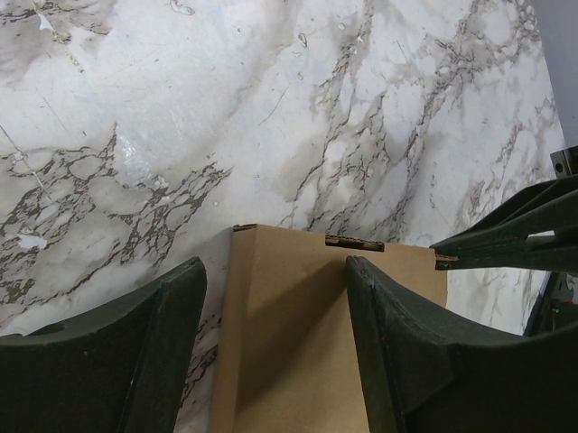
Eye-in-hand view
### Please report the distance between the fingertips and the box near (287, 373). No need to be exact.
That's about 0.04 m.

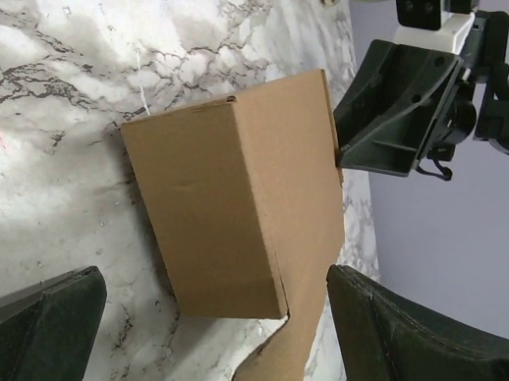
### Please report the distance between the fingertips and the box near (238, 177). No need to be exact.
That's about 0.04 m.

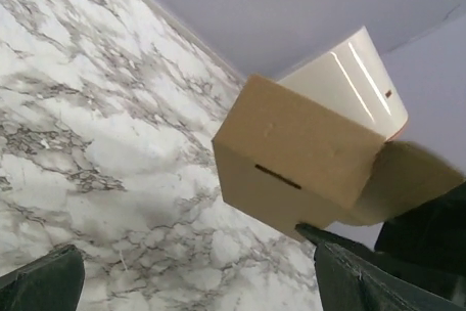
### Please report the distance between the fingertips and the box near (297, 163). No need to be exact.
That's about 0.11 m.

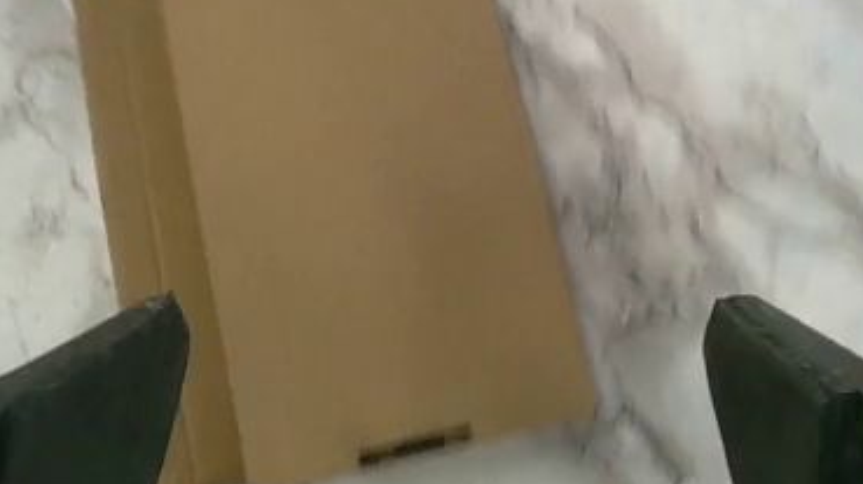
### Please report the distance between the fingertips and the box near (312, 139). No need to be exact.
That's about 0.11 m.

